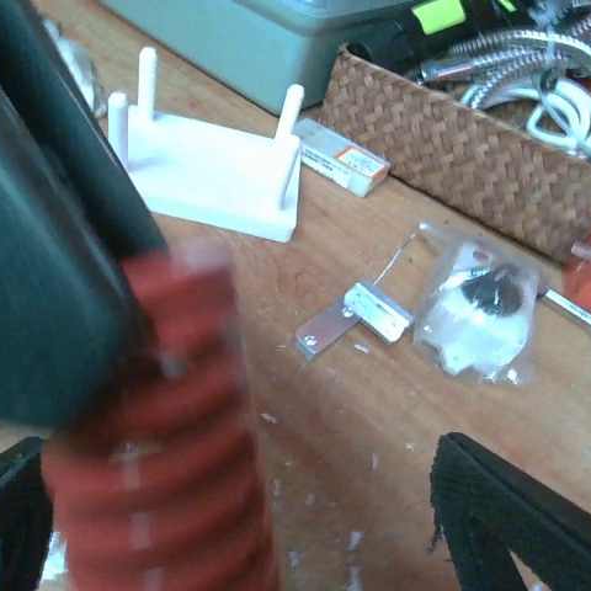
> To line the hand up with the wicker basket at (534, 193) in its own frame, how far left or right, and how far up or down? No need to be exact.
Right by 9 inches / down by 1 inch.
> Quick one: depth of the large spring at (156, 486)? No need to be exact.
~2 inches.
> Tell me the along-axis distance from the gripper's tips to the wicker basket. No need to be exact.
~12 inches.
